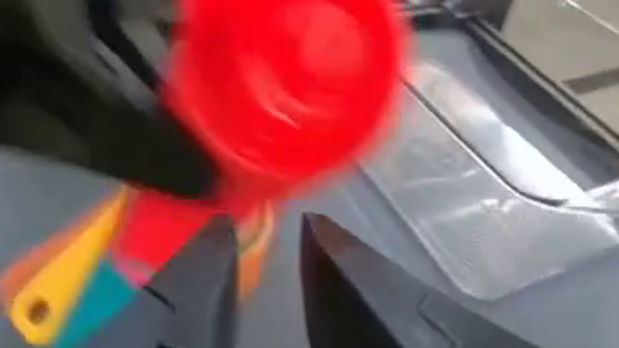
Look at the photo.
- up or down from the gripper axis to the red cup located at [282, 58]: up
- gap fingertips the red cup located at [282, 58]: 6.1 cm
